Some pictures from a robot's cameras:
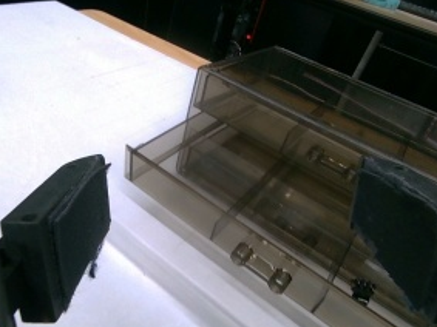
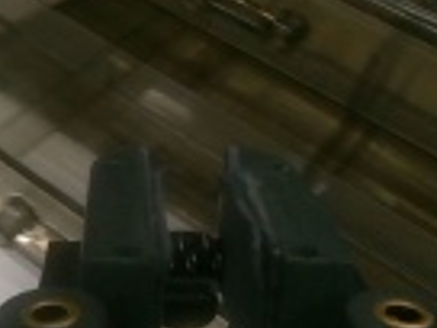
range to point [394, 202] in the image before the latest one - 8.4 cm
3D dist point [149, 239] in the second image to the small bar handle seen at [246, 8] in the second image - 12.4 cm
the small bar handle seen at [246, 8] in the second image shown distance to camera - 19.4 cm
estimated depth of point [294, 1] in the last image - 18.7 cm
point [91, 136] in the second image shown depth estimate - 25.9 cm
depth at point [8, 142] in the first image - 28.4 cm
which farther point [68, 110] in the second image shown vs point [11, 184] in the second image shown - point [68, 110] in the second image shown
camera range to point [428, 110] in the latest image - 18.6 cm
